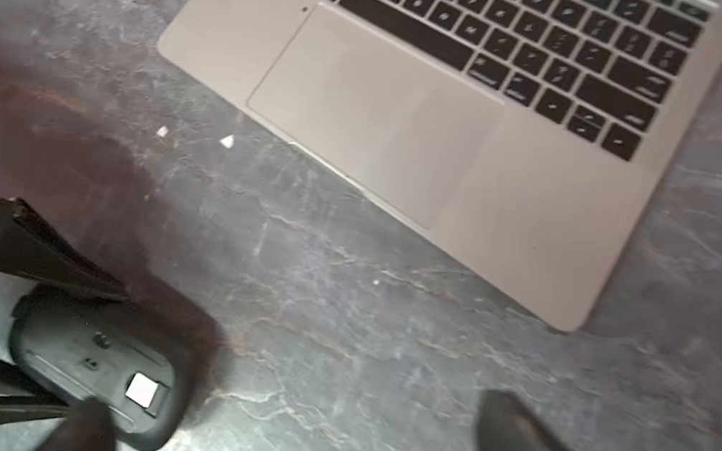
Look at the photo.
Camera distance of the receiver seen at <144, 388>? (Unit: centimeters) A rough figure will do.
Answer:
Depth: 25 cm.
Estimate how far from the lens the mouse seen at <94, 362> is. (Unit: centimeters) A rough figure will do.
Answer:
It's roughly 25 cm from the lens.
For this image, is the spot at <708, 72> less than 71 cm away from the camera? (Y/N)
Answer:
Y
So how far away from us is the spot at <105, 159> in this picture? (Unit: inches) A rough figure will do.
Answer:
The camera is 12 in from the spot at <105, 159>.
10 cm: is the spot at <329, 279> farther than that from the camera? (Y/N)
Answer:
Y
